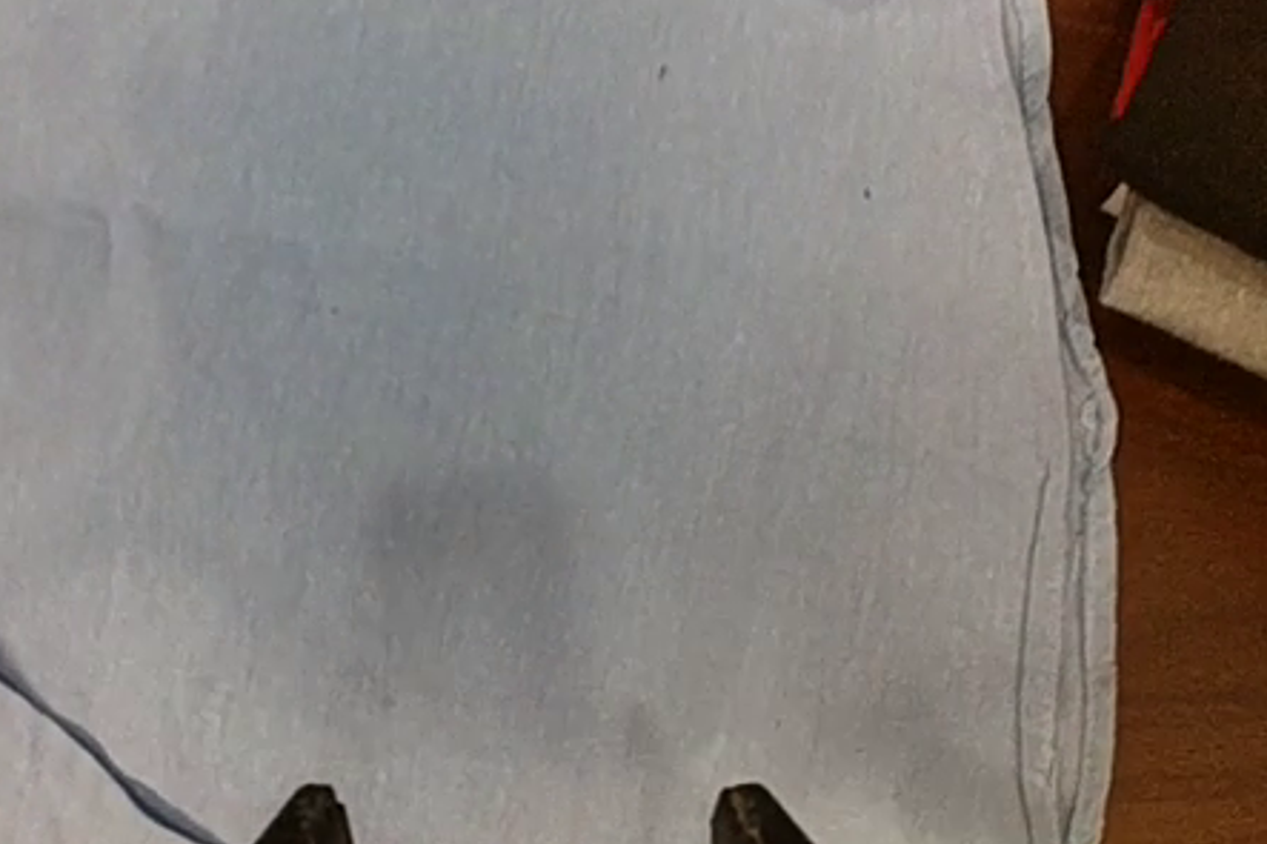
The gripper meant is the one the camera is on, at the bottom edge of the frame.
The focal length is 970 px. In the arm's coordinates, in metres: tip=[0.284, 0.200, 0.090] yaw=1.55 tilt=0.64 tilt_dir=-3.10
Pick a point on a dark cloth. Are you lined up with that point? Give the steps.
Dark cloth: at (1265, 127)
Going straight down, the gripper lands at: (549, 724)
Offset right in the picture ≈ 0.127 m
Offset up in the picture ≈ 0.093 m
Picture right, in the arm's axes = (cos(yaw), sin(yaw)) = (cos(1.55), sin(1.55)) = (0.021, 1.000)
Picture up, in the arm's axes = (-sin(yaw), cos(yaw)) = (-1.000, 0.021)
Move = offset right × picture right + offset up × picture up = 0.127 × (0.021, 1.000) + 0.093 × (-1.000, 0.021) = (-0.090, 0.129) m
Target = tip + move = (0.284, 0.200) + (-0.090, 0.129) = (0.194, 0.329) m
Length of the move = √((-0.090)² + 0.129²) = 0.157 m
Lined up (within 0.02 m)? 0.157 ≥ 0.02, so no
